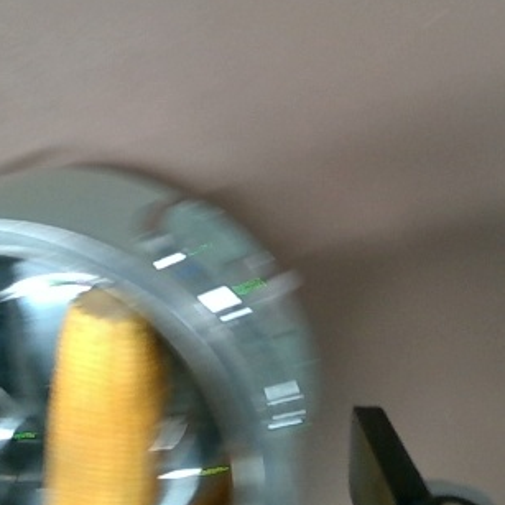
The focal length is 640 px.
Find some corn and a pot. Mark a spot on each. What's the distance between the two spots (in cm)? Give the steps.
Corn: at (102, 428), depth: about 26.6 cm
Pot: at (247, 313), depth: about 27.3 cm
Offset in the image plane: about 7.7 cm
Depth offset = 27.3 - 26.6 = 0.7 cm
Total distance = sqrt(offset in the image plane^2 + depth offset^2) = sqrt(7.7^2 + 0.7^2) = 7.7 cm
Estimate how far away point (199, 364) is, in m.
0.25
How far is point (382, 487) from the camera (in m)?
0.12
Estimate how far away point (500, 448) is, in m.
0.37
